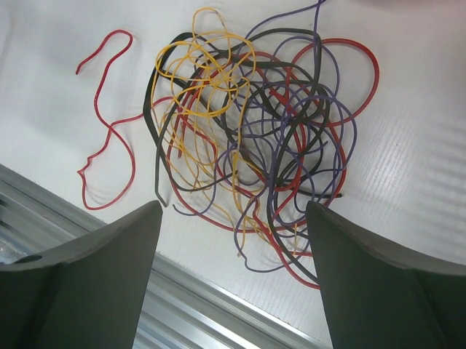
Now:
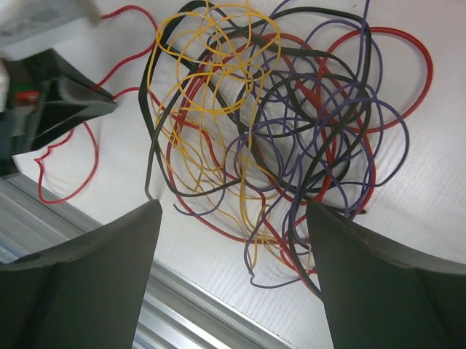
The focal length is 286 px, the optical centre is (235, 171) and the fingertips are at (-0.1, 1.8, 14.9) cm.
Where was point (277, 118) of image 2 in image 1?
[256, 121]
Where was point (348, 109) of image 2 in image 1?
[316, 108]
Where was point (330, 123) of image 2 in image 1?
[298, 120]
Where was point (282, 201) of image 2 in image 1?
[267, 191]
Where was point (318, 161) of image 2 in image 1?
[289, 152]
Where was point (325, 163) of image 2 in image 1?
[296, 154]
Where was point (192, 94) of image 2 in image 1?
[188, 106]
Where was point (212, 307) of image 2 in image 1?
[219, 299]
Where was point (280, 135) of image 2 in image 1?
[261, 135]
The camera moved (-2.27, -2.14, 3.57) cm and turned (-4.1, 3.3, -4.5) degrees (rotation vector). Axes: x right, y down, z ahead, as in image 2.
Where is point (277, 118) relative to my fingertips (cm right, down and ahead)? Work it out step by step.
In image 1: (256, 121)
Lens distortion: small
Without the rotation = (256, 121) rotated by (4.1, -3.3, 4.5) degrees = (244, 101)
Disparity in x = 244 − 277 = -33 px
Pixels from centre = 244 − 235 = 9 px
Depth = (focal length × move right − pixels from centre × move ahead) / disparity = (286 × (-2.27) − 9 × 3.57) / (-33) = (-649.22 − 32.13) / (-33) = -681.35 / (-33) = 20.6 cm
Right of the camera = (x − centre x) × depth / focal length = (277 − 235) × 20.6 / 286 = 3.0 cm
Down from the camera = (y − centre y) × depth / focal length = (118 − 171) × 20.6 / 286 = -3.8 cm
From the fingertips = (right, down, depth) − fingertips = (3.0, -3.8, 20.6) − (-0.1, 1.8, 14.9) = (3.1, -5.6, 5.7) cm
Between the fingers? no
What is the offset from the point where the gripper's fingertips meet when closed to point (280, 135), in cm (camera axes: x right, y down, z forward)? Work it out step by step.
In image 1: (261, 135)
Lens distortion: small
Without the rotation = (261, 135) rotated by (4.1, -3.3, 4.5) degrees = (248, 116)
Disparity in x = 248 − 280 = -32 px
Pixels from centre = 248 − 235 = 13 px
Depth = (focal length × move right − pixels from centre × move ahead) / disparity = (286 × (-2.27) − 13 × 3.57) / (-32) = (-649.22 − 46.41) / (-32) = -695.63 / (-32) = 21.7 cm
Right of the camera = (x − centre x) × depth / focal length = (280 − 235) × 21.7 / 286 = 3.4 cm
Down from the camera = (y − centre y) × depth / focal length = (135 − 171) × 21.7 / 286 = -2.7 cm
From the fingertips = (right, down, depth) − fingertips = (3.4, -2.7, 21.7) − (-0.1, 1.8, 14.9) = (3.5, -4.5, 6.8) cm
Between the fingers? no
